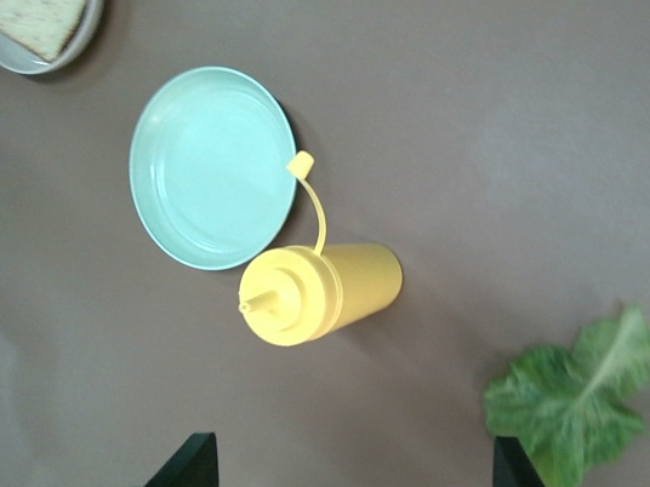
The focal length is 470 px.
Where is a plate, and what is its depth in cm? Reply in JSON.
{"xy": [214, 187], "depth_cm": 48.5}
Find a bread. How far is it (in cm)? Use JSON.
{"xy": [41, 15], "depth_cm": 52.4}
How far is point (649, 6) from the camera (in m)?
0.358
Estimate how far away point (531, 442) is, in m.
0.403
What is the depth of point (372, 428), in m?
0.460
